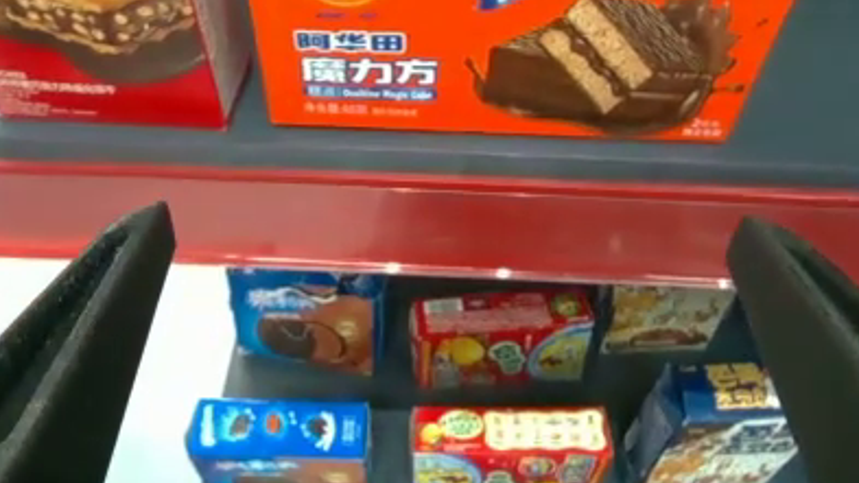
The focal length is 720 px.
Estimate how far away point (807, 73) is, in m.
0.297
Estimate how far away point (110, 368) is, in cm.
10.2
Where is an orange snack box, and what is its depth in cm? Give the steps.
Location: (532, 453)
Endpoints: (414, 453), (610, 453)
Size in the image = 610 - 414 = 196 px
Physical size: about 13.7 cm
Depth = focal length * physical size / size in the image = 720 * 13.7 / 196 = 50.3 cm
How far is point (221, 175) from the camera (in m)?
0.262
